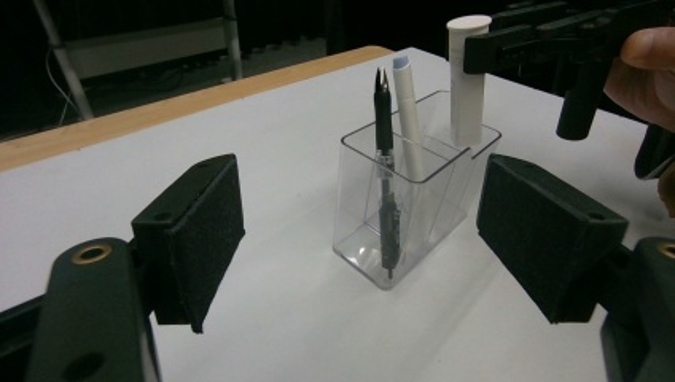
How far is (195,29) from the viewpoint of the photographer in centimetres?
167.4

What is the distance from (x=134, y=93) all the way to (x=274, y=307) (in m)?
2.16

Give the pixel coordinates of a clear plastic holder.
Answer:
[355,198]

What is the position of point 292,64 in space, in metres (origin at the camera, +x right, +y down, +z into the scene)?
(-0.326, -0.916, 2.488)

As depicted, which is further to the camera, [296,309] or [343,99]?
[343,99]

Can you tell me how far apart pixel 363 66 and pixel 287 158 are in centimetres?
31.4

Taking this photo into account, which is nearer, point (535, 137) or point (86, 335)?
point (86, 335)

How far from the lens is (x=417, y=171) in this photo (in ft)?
0.76

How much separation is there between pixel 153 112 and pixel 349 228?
1.203 ft

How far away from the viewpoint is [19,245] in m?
0.26

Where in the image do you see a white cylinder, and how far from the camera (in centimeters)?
(467, 78), 23.4 centimeters

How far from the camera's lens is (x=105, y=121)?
0.45 m

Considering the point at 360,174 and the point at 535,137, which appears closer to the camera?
the point at 360,174

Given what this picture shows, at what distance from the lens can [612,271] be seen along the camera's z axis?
0.244 ft

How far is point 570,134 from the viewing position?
0.940 feet

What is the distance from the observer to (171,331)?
22.0 cm

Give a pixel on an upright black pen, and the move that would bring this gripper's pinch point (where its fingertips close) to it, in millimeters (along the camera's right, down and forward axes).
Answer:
(384, 120), offset (21, -49, 118)

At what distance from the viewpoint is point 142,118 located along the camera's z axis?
1.492 feet

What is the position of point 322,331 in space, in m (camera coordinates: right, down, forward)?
(-0.010, 0.092, 0.226)

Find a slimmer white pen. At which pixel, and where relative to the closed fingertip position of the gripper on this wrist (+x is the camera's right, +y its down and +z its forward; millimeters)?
(408, 120), offset (40, -52, 130)

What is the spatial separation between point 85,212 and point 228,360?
0.19 meters
